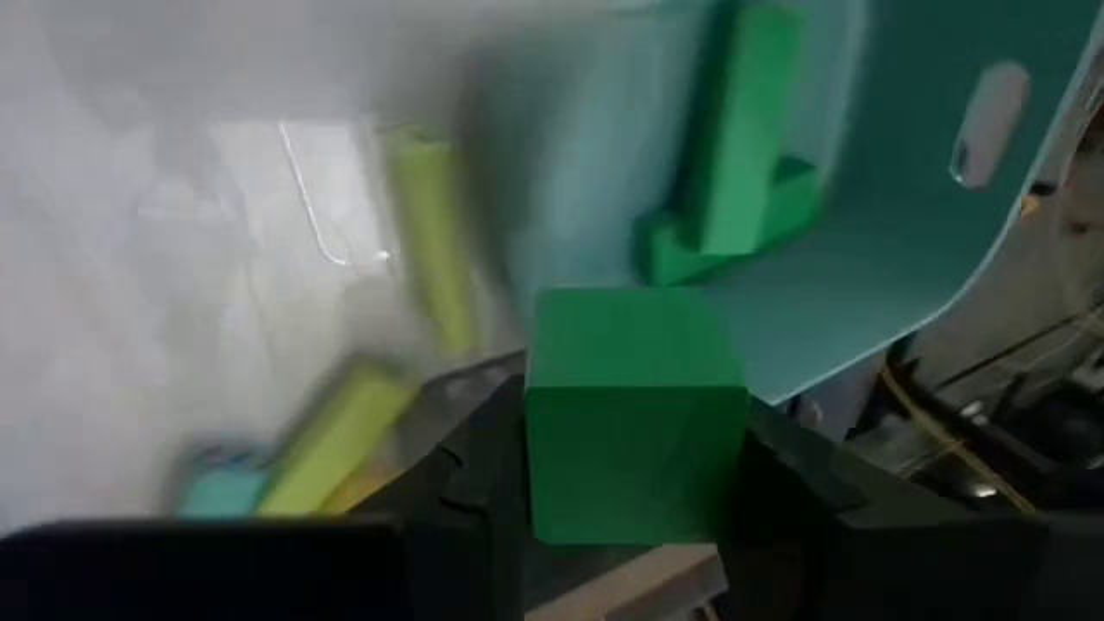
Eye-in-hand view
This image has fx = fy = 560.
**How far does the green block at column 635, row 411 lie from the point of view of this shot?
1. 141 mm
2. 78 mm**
2

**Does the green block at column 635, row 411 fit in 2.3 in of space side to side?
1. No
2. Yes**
2

